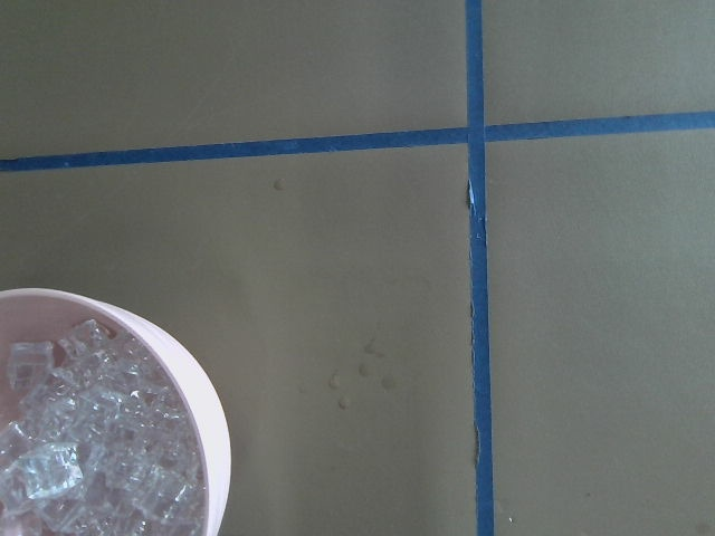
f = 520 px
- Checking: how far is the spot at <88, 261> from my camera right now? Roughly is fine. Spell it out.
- three hundred sixty-nine millimetres
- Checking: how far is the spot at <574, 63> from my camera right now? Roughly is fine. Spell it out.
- three hundred twenty-one millimetres
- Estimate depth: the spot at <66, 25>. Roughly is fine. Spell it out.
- three hundred seventy-nine millimetres
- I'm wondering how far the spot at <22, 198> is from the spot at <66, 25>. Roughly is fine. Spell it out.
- one hundred thirty-two millimetres
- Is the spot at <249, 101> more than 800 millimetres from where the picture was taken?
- no
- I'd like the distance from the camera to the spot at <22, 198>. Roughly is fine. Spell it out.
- three hundred seventy-nine millimetres
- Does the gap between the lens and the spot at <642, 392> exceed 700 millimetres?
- no
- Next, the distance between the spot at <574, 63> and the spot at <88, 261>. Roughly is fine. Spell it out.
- three hundred fifty-three millimetres
